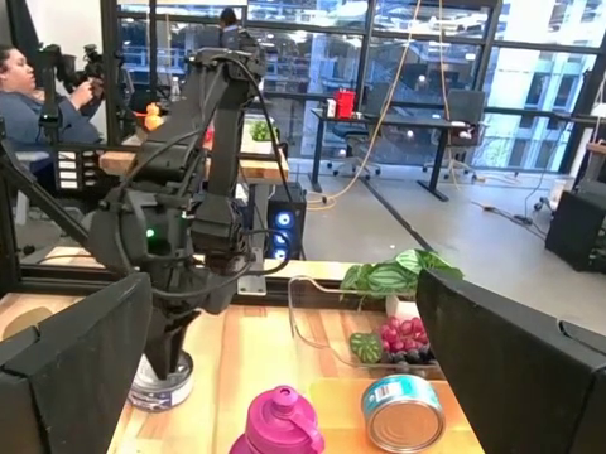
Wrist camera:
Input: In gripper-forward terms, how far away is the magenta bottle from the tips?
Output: 102mm
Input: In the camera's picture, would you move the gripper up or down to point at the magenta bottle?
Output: Down
